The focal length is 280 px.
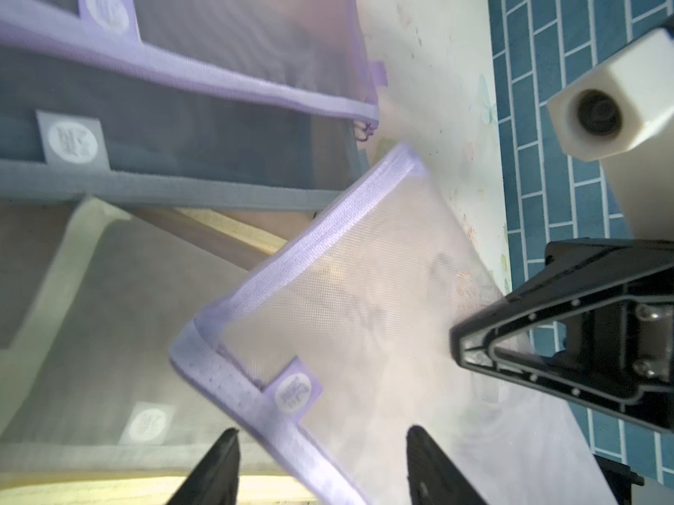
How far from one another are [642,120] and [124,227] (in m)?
0.21

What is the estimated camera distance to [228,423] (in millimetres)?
162

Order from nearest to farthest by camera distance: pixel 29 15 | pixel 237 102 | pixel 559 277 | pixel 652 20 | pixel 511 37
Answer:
pixel 29 15 → pixel 559 277 → pixel 237 102 → pixel 652 20 → pixel 511 37

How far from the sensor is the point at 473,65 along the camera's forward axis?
503 mm

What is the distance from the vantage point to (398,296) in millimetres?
139

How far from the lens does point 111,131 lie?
5.00 inches

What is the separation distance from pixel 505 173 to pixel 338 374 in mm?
674

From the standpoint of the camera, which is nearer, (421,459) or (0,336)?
(421,459)

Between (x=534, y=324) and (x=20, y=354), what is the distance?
0.733 ft

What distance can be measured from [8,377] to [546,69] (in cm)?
81.6

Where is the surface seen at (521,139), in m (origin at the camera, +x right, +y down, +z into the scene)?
(0.382, -0.218, 0.625)

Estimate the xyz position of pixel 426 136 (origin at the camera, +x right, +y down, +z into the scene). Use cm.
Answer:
(11.1, -13.4, 37.0)

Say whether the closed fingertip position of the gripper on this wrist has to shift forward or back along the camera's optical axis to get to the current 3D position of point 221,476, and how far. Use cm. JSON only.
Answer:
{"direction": "back", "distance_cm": 2.2}

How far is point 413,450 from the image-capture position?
0.08m

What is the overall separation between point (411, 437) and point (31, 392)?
15.1 centimetres

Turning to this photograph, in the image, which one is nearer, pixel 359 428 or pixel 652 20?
pixel 359 428

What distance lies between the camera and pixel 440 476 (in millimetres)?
67

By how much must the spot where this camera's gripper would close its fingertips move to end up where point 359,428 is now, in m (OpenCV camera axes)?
(0.015, 0.019, 0.034)

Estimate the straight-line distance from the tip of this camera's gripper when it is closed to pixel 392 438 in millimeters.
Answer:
59

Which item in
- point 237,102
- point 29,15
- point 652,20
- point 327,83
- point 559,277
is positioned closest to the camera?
point 29,15

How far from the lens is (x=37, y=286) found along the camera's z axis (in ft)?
0.37

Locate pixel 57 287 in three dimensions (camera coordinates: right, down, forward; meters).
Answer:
(-0.120, 0.014, 0.115)

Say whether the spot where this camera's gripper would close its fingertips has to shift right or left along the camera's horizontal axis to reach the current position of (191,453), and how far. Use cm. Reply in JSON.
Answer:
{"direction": "left", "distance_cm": 7.6}

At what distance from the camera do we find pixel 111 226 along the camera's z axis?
13.0 centimetres

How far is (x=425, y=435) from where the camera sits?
0.08 meters

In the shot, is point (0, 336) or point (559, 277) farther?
point (559, 277)

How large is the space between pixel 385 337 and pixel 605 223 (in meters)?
0.61
